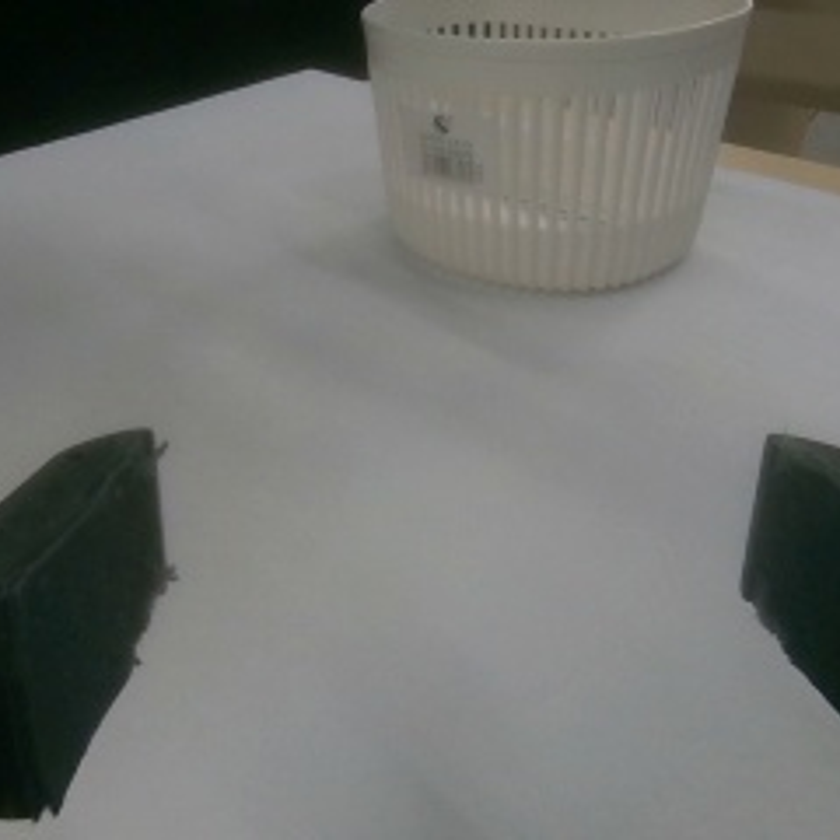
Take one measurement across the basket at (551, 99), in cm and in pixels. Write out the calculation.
Physical size ≈ 13.7 cm
Opposite edges: (383, 145), (715, 145)
Size in pixels = 715 - 383 = 332 px
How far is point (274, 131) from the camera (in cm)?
50.5
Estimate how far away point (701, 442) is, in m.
0.24
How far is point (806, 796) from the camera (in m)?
0.16
